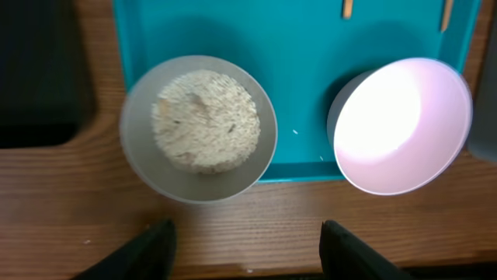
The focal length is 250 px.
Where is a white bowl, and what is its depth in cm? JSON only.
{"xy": [401, 111], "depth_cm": 24.5}
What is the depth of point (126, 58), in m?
0.207
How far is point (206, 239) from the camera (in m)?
0.288
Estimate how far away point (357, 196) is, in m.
0.287
